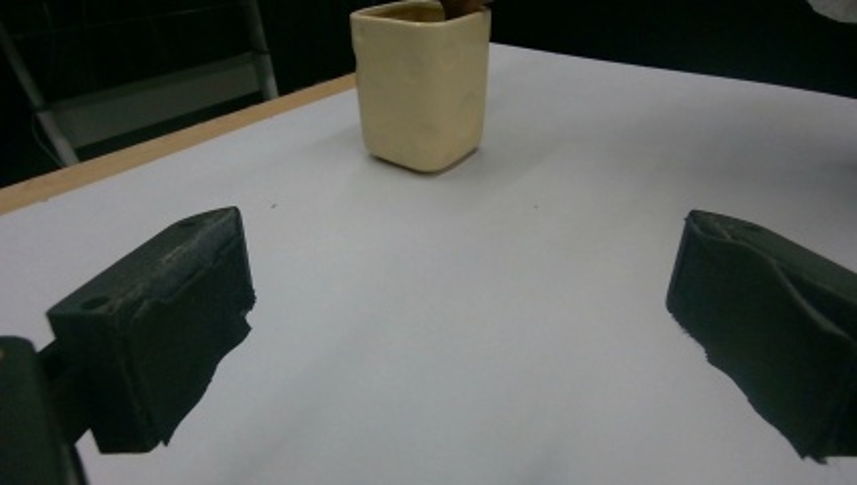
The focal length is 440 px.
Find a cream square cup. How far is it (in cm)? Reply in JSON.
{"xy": [421, 53], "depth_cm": 28.4}
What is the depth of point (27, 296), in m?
0.24
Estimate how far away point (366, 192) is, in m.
0.32
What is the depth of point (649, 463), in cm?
16.1
